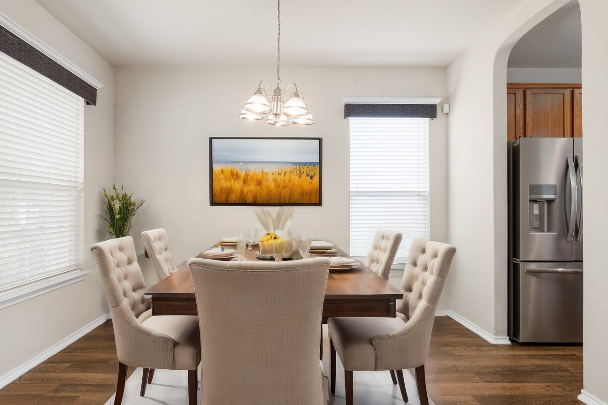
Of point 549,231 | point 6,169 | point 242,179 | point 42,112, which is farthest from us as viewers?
point 242,179

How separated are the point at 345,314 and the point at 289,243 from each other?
0.58 m

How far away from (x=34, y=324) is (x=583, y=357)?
11.8 feet

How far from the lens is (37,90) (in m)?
2.75

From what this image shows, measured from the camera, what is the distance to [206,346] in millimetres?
1311

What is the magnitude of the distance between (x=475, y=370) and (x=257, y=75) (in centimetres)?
335

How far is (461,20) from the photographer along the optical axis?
10.6ft

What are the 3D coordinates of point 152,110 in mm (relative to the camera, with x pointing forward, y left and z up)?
(4048, 1650, 995)

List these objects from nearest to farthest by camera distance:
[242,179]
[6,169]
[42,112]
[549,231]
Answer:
[6,169] → [42,112] → [549,231] → [242,179]

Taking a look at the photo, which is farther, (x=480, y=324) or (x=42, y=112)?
(x=480, y=324)

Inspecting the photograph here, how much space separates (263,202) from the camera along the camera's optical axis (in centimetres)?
409

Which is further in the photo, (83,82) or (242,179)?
(242,179)

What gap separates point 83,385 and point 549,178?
380cm

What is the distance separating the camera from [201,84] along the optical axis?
409cm

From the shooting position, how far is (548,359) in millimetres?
2988

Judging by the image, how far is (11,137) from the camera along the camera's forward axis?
2.44 m

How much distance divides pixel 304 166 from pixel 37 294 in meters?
2.68

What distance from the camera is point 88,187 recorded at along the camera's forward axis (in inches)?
136

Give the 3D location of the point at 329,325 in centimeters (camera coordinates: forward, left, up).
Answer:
(220, -14, -71)

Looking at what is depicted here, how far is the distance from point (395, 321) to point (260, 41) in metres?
2.65

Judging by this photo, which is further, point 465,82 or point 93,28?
point 465,82

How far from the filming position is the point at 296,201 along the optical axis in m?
4.13

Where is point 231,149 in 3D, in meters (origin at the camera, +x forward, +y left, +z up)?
(4.07, 0.79, 0.56)
